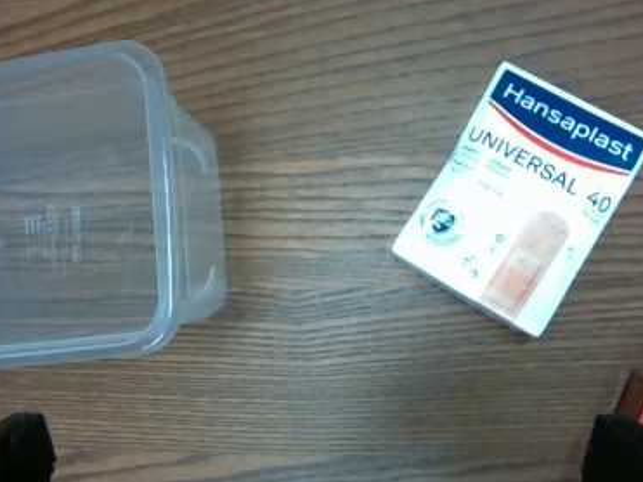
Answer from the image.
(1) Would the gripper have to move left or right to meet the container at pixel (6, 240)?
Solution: Left for the container at pixel (6, 240).
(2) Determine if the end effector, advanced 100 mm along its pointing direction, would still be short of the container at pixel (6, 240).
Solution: yes
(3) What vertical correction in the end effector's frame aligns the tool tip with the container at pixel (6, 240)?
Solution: It's 76 mm down in the gripper's frame.
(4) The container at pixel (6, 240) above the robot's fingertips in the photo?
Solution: Yes.
